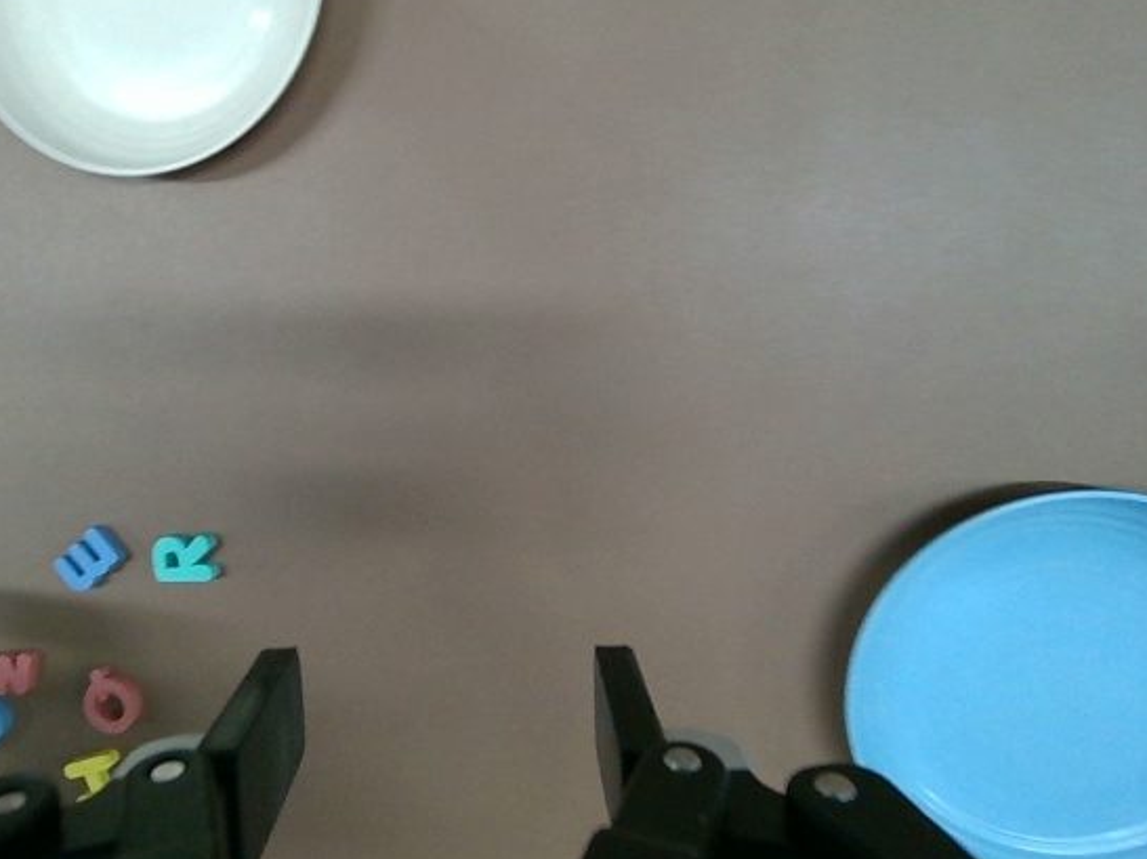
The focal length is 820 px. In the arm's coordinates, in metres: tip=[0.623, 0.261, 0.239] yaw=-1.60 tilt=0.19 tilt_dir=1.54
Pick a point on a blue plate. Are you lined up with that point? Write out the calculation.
Blue plate: at (1022, 675)
Where the gripper would land: (568, 447)
Error right in the picture ≈ 0.210 m
Error up in the picture ≈ -0.102 m
Picture right, in the arm's axes = (cos(yaw), sin(yaw)) = (cos(-1.60), sin(-1.60)) = (-0.029, -1.000)
Picture up, in the arm's axes = (-sin(yaw), cos(yaw)) = (1.000, -0.029)
Move = error right × picture right + error up × picture up = 0.210 × (-0.029, -1.000) + (-0.102) × (1.000, -0.029) = (-0.108, -0.207) m
Target = tip + move = (0.623, 0.261) + (-0.108, -0.207) = (0.515, 0.054) m
Distance to move = √((-0.108)² + (-0.207)²) = 0.233 m
Lined up (within 0.02 m)? 0.233 ≥ 0.02, so no
